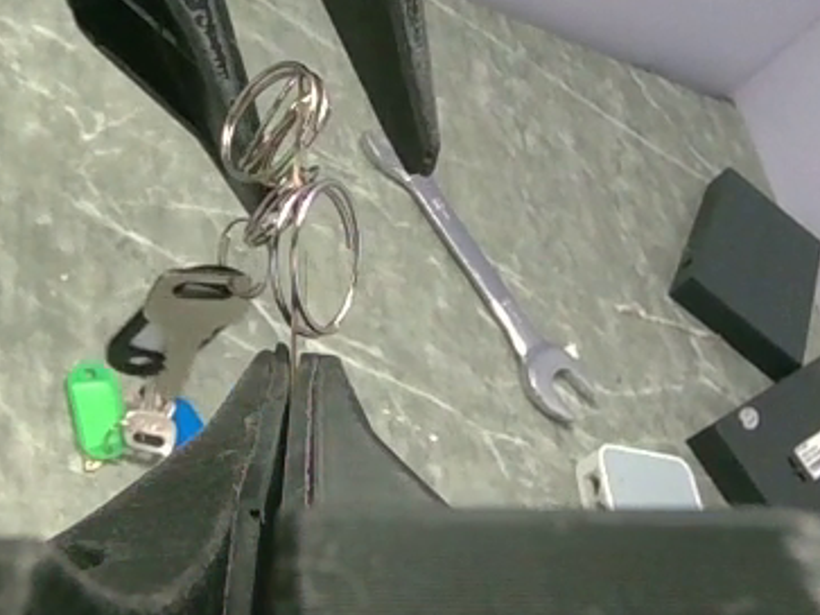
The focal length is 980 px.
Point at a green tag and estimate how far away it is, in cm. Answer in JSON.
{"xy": [98, 408], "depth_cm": 44.1}
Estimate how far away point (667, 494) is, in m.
0.55
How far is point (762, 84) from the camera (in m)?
0.91
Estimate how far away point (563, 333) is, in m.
0.62
